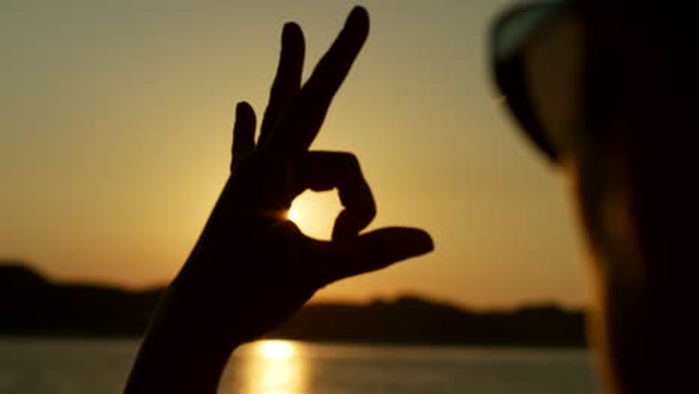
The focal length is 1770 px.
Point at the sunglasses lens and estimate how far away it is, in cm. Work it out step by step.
Location: (556, 79)
Edge pixels: (556, 18), (559, 155)
Size in pixels = √((559 − 556)² + (155 − 18)²) = 137 px
Real size ≈ 4.6 cm
Distance = focal length × real size ÷ size in pixels = 1770 × 4.6 ÷ 137 = 59.4 cm
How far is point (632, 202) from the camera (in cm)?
56.5
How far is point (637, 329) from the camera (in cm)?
57.0
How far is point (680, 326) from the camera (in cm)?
55.4
